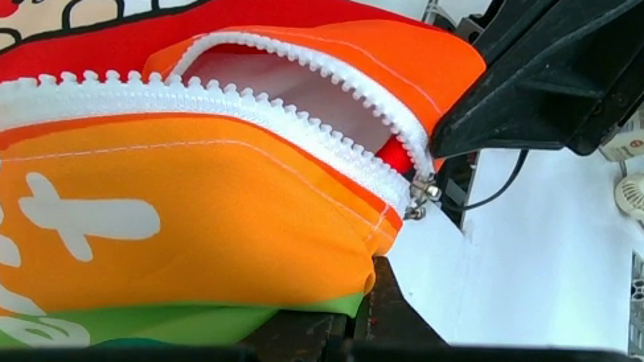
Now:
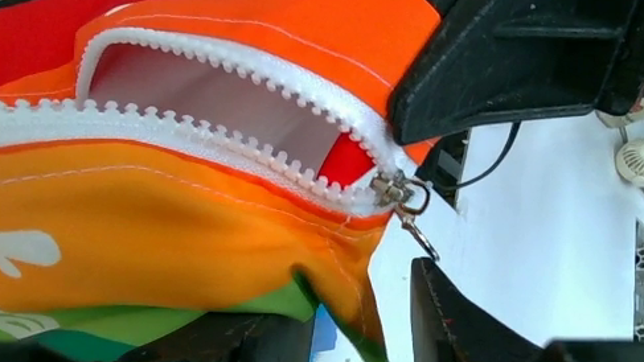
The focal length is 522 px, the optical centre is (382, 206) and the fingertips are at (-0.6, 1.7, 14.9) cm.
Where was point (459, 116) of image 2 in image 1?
[476, 140]
